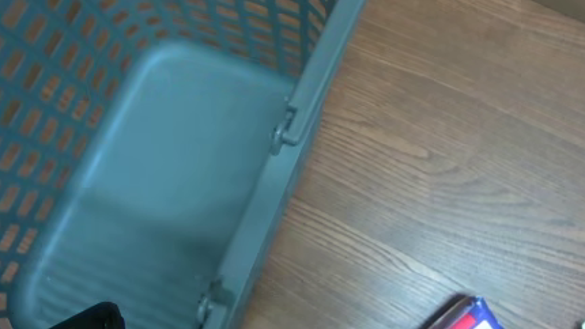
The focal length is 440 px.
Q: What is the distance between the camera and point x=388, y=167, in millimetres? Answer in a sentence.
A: Point x=388, y=167 is at a depth of 517 mm.
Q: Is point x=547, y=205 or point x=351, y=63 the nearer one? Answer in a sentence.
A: Of point x=351, y=63 and point x=547, y=205, the one nearer the lens is point x=547, y=205.
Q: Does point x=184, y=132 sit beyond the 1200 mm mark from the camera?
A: No
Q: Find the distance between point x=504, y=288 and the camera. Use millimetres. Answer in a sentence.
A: The estimated depth of point x=504, y=288 from the camera is 465 mm.
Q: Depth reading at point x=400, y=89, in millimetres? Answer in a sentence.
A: Seen from the camera, point x=400, y=89 lies at a depth of 541 mm.
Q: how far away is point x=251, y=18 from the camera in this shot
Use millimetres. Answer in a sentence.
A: The depth of point x=251, y=18 is 437 mm.
